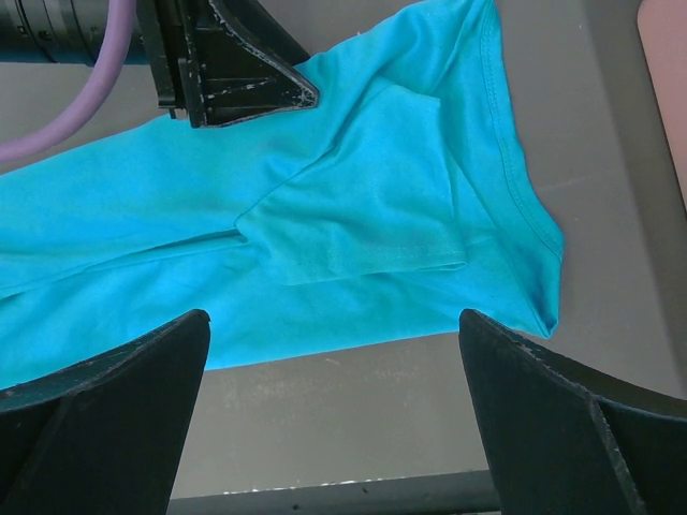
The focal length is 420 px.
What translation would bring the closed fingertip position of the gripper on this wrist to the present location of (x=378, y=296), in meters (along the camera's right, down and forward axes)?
(0.029, 0.006, 0.156)

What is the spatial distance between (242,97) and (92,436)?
0.237 metres

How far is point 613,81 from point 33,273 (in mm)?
478

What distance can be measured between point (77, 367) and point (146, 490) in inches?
1.39

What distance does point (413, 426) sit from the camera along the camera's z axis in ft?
0.994

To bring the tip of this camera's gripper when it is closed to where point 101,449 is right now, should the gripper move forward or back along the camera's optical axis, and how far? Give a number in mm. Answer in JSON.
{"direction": "back", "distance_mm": 68}

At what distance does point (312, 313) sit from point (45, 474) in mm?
253

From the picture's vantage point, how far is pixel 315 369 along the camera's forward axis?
32.1cm

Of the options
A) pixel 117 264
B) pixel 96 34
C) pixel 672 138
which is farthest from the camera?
pixel 117 264

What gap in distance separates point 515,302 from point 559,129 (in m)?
0.120

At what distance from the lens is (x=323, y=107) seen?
29.4 centimetres

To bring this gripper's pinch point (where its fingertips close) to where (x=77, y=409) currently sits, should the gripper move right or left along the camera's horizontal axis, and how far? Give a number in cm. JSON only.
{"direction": "left", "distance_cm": 4.4}

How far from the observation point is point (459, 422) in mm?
295

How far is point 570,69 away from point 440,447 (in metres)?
0.274

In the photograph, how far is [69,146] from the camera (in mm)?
380

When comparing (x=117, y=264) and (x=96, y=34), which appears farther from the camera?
(x=117, y=264)

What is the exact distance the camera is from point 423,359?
0.301 meters

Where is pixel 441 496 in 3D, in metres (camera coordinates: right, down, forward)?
(0.071, 0.169, 0.299)

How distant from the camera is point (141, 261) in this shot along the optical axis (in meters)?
0.350

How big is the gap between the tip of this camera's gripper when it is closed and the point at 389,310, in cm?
15.9

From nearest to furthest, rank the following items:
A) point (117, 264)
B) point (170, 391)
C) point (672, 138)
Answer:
point (170, 391), point (672, 138), point (117, 264)

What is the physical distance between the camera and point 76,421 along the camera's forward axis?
7.4 cm

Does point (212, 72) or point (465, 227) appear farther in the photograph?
point (465, 227)

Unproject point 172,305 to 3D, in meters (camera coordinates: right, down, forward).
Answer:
(-0.142, 0.037, 0.348)

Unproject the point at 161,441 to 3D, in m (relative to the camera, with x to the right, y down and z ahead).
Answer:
(-0.048, 0.047, 0.109)

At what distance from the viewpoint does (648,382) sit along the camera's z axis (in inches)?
10.41

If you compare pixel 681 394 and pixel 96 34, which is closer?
pixel 96 34
